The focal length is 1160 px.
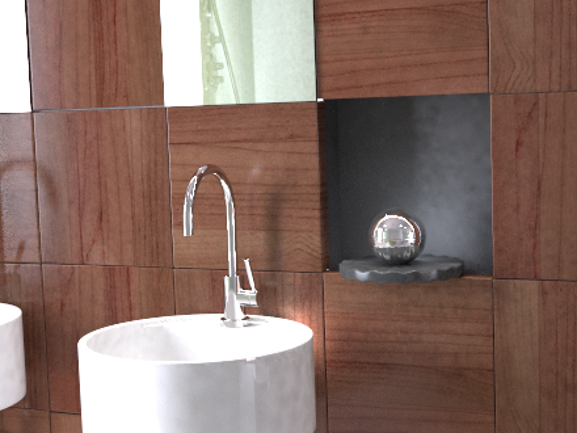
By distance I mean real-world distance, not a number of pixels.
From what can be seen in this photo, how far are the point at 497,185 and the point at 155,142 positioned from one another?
68cm

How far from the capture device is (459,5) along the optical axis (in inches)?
79.3

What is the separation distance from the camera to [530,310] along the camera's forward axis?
2.03m

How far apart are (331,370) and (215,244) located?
1.07 feet

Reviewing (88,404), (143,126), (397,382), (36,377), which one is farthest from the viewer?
(36,377)

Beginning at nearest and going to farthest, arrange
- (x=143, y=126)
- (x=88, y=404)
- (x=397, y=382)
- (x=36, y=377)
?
(x=88, y=404)
(x=397, y=382)
(x=143, y=126)
(x=36, y=377)

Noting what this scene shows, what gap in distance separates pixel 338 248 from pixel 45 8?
2.53ft

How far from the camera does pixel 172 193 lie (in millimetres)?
2275

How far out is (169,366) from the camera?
1.85m

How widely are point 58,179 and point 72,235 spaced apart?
0.39ft

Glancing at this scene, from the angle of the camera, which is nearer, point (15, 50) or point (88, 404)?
point (88, 404)

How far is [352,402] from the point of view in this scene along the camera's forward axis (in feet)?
7.13

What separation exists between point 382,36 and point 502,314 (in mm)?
531

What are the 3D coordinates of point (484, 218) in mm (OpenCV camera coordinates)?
(358, 4, 2158)

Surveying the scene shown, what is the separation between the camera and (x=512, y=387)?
80.8 inches

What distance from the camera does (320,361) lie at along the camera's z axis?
7.18 ft

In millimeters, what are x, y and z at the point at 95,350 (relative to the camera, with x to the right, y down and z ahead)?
(-351, 244, 2094)

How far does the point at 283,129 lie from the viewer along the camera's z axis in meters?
2.17

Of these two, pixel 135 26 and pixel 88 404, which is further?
pixel 135 26

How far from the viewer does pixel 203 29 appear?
7.23 ft

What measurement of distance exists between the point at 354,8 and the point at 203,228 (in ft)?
1.69

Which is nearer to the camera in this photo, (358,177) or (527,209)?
(527,209)

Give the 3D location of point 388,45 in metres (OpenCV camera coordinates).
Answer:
(0.18, -0.30, 2.07)
